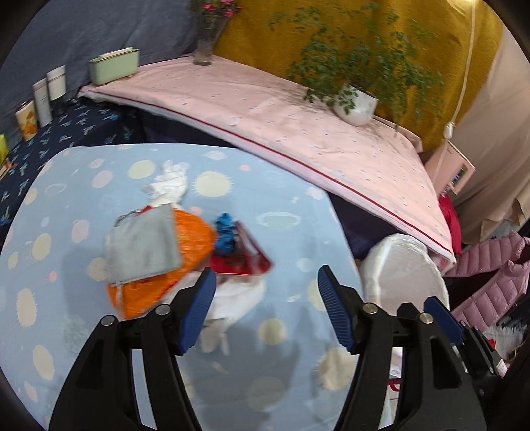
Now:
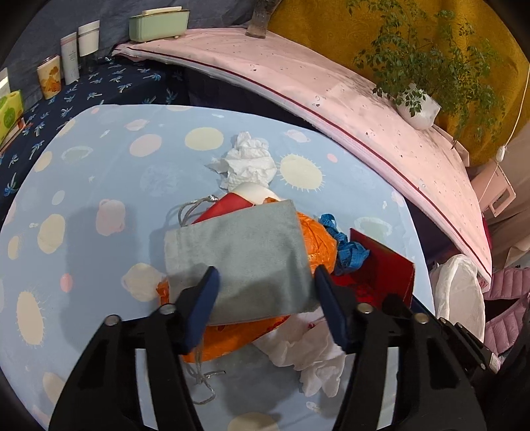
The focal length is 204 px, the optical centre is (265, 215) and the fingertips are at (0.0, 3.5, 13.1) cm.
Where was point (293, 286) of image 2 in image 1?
[167, 254]
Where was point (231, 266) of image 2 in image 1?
[136, 246]
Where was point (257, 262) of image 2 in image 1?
[148, 242]
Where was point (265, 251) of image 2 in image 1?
[153, 234]
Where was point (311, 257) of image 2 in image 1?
[185, 237]
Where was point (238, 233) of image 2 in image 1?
[140, 226]
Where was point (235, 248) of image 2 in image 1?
[138, 236]
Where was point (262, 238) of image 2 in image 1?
[152, 227]
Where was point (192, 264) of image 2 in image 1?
[117, 249]
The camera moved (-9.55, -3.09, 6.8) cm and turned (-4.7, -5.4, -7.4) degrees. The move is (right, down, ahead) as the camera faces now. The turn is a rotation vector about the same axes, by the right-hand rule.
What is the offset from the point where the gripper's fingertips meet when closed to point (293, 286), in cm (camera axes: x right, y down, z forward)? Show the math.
Same point in image 1: (167, 254)
Lens distortion: too large to triangulate
Depth by eye ≈ 11.2 cm
Right of the camera ≈ 1.6 cm
Down from the camera ≈ 4.1 cm
Offset = (right, down, depth) - fingertips = (1.6, 4.1, 11.2) - (0.0, 3.5, 13.1) = (1.6, 0.6, -1.9) cm
If I closed now, would that point be between the fingertips? yes
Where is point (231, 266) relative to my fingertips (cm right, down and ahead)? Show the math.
Same point in image 1: (136, 246)
Lens distortion: too large to triangulate
Depth by eye ≈ 12.0 cm
Right of the camera = (x - centre x) × depth / focal length = (231 - 265) × 12.0 / 204 = -2.0 cm
Down from the camera = (y - centre y) × depth / focal length = (266 - 215) × 12.0 / 204 = 3.0 cm
Offset = (right, down, depth) - fingertips = (-2.0, 3.0, 12.0) - (0.0, 3.5, 13.1) = (-2.0, -0.5, -1.1) cm
If I closed now, would that point be between the fingertips? maybe
